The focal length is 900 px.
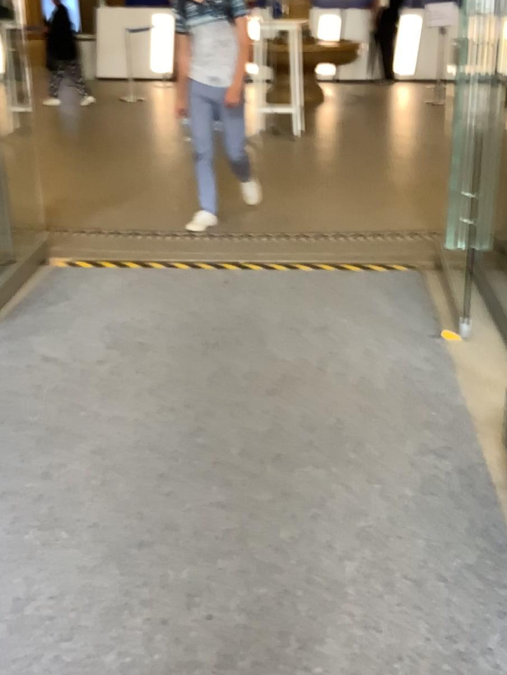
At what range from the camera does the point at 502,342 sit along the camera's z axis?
13.1 feet

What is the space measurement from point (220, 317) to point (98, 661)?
2.40 meters

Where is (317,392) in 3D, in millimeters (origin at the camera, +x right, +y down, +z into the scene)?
(254, 220, 3574)

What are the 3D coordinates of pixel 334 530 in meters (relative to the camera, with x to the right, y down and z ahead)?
(0.24, 0.58, 2.66)

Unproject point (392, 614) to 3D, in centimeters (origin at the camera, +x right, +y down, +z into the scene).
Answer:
(36, 71, 229)

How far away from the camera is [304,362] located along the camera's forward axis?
385cm

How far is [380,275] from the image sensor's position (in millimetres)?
4946

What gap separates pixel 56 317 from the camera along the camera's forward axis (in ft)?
14.6

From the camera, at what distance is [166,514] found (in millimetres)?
2771

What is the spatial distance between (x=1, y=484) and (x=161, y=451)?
54 cm

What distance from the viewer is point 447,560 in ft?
8.21

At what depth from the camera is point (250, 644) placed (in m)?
2.21

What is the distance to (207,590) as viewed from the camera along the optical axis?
2422 millimetres

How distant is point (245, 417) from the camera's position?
11.1ft
